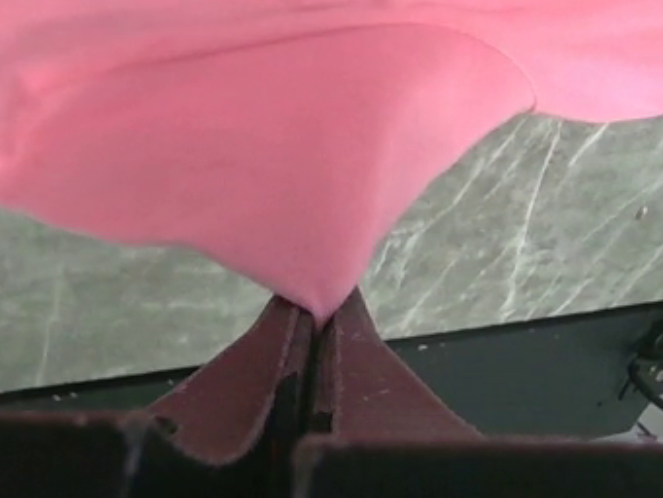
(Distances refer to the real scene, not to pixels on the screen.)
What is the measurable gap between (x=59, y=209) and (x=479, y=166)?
0.185 meters

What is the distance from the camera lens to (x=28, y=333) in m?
0.293

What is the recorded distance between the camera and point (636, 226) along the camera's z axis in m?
0.436

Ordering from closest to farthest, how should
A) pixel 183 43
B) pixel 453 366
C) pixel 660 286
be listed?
pixel 183 43 → pixel 453 366 → pixel 660 286

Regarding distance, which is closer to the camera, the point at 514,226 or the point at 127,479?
the point at 127,479

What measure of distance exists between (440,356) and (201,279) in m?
0.163

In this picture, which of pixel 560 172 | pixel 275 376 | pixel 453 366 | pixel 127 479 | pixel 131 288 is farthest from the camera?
pixel 453 366

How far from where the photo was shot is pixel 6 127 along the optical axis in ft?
0.772

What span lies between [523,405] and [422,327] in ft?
0.448

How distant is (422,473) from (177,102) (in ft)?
0.731

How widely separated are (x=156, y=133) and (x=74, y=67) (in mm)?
31

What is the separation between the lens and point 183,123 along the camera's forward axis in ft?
0.795

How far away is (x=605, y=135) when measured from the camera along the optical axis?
374 mm

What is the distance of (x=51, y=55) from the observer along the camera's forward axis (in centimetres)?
22.5

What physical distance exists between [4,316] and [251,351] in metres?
0.212

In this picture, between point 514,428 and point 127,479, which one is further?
point 514,428

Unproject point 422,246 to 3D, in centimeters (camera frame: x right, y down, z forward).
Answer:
(4.4, -0.2, 36.3)

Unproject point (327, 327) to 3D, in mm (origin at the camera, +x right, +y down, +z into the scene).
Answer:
(0, 11, 112)

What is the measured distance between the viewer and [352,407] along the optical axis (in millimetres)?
82

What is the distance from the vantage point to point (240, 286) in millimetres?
327

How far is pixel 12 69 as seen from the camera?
223 mm

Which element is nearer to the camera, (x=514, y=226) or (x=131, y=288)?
(x=131, y=288)

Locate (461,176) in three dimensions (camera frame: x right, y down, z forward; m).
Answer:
(0.060, -0.034, 0.345)
